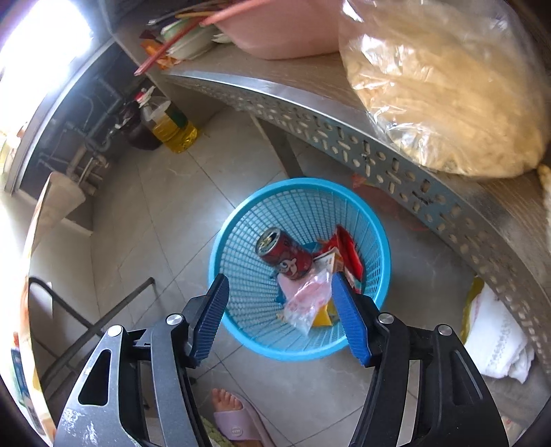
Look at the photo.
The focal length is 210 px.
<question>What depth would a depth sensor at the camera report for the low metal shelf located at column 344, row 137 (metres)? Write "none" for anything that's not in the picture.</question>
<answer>0.155</answer>
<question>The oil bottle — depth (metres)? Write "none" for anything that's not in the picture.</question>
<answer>0.762</answer>
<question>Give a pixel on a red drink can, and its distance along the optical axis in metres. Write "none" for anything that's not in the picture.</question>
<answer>column 285, row 256, 0.354 meters</answer>
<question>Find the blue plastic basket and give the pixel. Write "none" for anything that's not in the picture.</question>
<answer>column 224, row 237</answer>
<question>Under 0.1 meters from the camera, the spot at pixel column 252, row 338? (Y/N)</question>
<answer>N.</answer>
